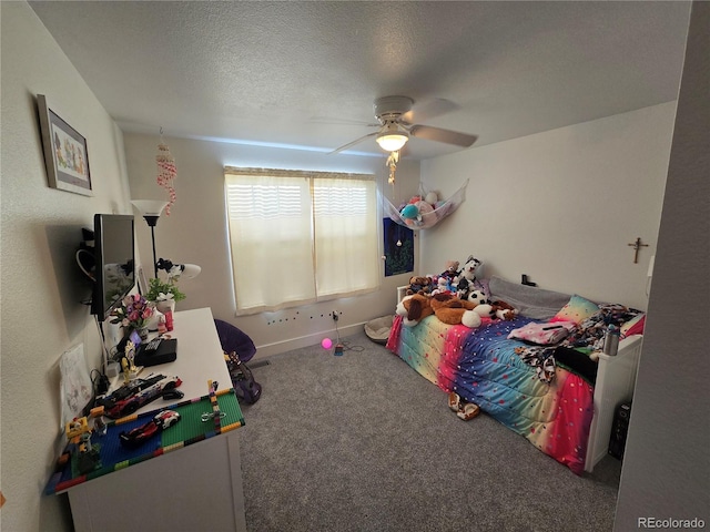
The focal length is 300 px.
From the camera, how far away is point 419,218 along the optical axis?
3643 mm

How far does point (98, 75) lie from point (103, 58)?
0.22 meters

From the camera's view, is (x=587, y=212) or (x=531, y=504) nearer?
(x=531, y=504)

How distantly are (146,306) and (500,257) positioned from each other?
10.4 ft

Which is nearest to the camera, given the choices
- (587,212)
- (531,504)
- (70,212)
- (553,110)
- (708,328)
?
(708,328)

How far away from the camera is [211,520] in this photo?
3.76ft

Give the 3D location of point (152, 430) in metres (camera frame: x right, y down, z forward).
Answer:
(-0.73, 0.60, 1.08)

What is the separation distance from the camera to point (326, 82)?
5.18 ft

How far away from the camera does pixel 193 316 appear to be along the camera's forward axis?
7.52 feet

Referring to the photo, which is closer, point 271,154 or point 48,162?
point 48,162

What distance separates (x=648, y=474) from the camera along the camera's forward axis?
0.55 meters

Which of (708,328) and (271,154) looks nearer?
(708,328)

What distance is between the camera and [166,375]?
1.44 meters

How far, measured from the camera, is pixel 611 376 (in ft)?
5.59

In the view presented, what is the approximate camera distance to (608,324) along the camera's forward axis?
2.08m

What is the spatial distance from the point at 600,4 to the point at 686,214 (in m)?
1.04

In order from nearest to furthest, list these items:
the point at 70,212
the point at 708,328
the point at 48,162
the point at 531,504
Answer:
the point at 708,328 → the point at 48,162 → the point at 70,212 → the point at 531,504

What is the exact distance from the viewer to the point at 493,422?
2.21 meters

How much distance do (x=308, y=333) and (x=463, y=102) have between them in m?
2.77

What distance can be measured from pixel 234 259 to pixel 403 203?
217cm

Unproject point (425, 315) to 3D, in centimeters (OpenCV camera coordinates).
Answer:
(71, 49, 297)

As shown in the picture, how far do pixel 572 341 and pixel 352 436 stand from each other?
5.49ft

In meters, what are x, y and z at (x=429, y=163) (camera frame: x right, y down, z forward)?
(0.98, -1.34, 3.87)
